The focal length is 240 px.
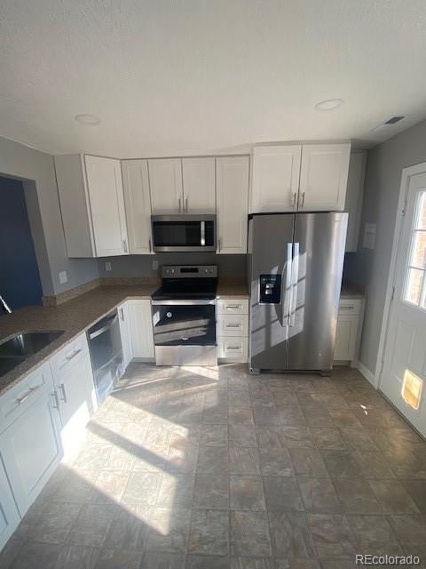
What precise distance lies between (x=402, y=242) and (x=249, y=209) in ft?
4.85

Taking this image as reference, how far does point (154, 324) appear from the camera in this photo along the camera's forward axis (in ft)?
9.23

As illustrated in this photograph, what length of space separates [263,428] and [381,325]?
5.11ft

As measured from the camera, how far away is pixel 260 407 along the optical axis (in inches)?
89.1

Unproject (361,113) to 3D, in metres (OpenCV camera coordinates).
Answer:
(1.09, -1.25, 1.74)

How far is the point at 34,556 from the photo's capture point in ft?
4.12

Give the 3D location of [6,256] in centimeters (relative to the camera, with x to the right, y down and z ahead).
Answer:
(-266, -36, 306)

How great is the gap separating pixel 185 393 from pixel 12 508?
56.2 inches

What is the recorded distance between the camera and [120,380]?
2.70 m

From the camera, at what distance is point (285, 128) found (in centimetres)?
200

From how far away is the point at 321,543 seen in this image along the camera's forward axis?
1.28m

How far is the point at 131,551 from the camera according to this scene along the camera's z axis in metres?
1.26

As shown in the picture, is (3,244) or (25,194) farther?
(3,244)

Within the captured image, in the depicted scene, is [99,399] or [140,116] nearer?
[140,116]

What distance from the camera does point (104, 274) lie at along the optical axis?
3.34 meters

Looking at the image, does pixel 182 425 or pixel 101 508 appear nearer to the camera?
pixel 101 508

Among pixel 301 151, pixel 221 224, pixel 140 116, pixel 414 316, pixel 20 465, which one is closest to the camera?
pixel 20 465

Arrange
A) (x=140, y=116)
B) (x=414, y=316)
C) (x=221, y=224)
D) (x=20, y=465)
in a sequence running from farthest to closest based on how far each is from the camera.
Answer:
1. (x=221, y=224)
2. (x=414, y=316)
3. (x=140, y=116)
4. (x=20, y=465)

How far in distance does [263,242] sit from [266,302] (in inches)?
25.0

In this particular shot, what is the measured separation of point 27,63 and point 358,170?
2.90m

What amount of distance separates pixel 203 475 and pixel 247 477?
0.98 ft

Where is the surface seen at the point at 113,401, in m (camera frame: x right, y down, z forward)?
(-1.00, 1.17, 2.38)

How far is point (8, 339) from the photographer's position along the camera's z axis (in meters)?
1.76
